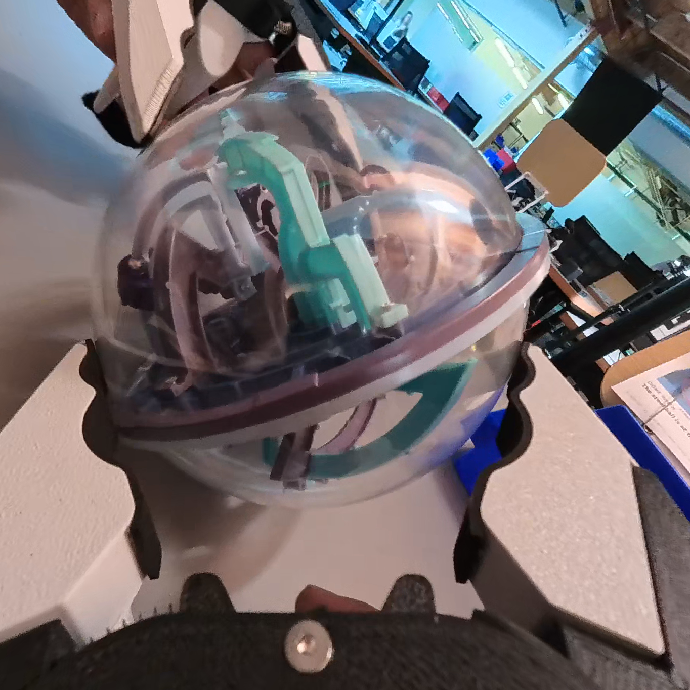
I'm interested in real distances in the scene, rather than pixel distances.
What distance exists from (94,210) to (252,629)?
0.251 metres

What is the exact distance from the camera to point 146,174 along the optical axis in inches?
4.39

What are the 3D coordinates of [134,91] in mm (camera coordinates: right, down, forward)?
(-65, -77, 121)

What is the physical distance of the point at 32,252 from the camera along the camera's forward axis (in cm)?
18.2

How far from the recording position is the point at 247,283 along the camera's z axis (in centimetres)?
9.6

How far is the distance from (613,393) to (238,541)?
1.466 feet

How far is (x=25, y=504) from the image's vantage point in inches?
2.54

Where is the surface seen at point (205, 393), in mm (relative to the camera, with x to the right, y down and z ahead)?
(-33, 12, 92)

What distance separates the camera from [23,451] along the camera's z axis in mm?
74

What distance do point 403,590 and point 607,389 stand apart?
19.48 inches

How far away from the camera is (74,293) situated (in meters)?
0.184

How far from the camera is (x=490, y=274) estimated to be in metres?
0.102

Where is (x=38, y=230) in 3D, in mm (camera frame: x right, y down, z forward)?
(-154, -57, 191)

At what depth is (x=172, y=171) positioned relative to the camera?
108 mm

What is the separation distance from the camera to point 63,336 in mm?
168
